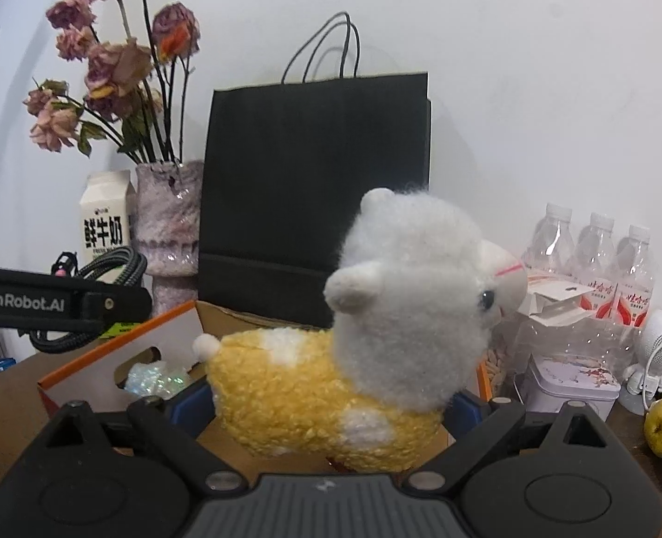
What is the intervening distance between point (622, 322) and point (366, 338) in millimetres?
390

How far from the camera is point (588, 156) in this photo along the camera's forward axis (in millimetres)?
319

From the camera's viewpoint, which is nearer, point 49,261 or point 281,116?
point 281,116

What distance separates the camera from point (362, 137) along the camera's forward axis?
0.985 ft

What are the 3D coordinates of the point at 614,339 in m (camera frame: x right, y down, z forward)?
(0.342, 0.076, 0.304)

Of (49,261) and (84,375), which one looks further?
(49,261)

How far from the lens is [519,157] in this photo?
354 millimetres

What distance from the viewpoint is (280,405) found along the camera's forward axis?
0.103m

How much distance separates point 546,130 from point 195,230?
44.6 centimetres

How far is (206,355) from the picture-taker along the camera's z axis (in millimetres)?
120

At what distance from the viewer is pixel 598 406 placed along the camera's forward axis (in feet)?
0.820

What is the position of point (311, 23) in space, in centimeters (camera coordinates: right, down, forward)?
(-2.5, -34.4, 39.2)

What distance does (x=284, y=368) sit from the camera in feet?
0.363

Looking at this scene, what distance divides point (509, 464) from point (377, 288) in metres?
0.054

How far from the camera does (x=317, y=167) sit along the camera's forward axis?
0.325m

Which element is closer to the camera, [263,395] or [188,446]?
[188,446]

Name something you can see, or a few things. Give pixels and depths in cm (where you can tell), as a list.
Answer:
- white figurine (658, 348)
- box (93, 372): 24.0 cm
- small white tin (567, 381): 26.4 cm
- plush alpaca (353, 358): 10.3 cm
- cable (135, 265)

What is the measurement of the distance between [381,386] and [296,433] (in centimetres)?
3.1
